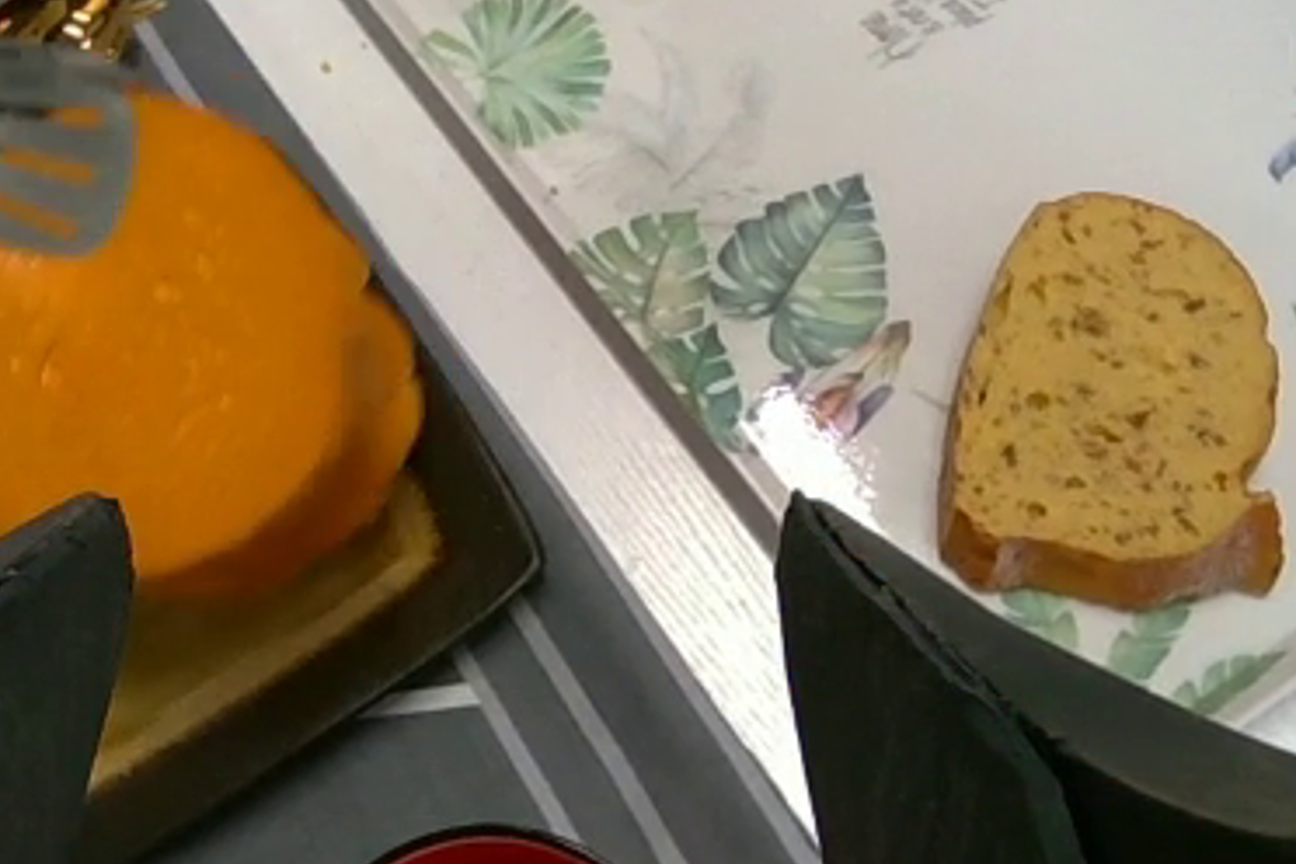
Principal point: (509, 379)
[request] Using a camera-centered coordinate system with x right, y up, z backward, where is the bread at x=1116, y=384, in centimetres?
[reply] [16.5, -0.1, -37.0]
